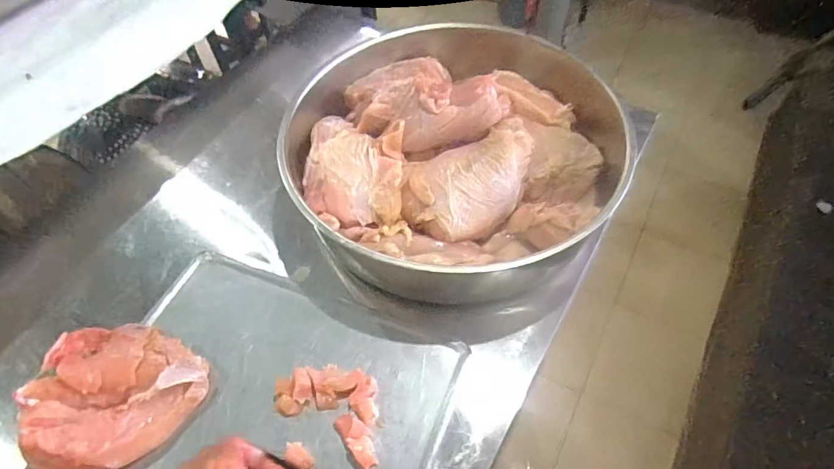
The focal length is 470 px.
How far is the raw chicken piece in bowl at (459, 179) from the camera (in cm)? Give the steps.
Opposite edges: (401, 213), (531, 154)
Actual span ≈ 15.4 cm
Span in pixels = √((531 − 401)² + (213 − 154)²) = 143 px
Depth = focal length × actual span ÷ span in pixels = 470 × 15.4 ÷ 143 = 50.6 cm
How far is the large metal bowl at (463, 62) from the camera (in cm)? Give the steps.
Opposite edges: (276, 164), (636, 164)
Actual span ≈ 42.1 cm
Span in pixels = 636 − 276 = 360 px
Depth = focal length × actual span ÷ span in pixels = 470 × 42.1 ÷ 360 = 55.0 cm
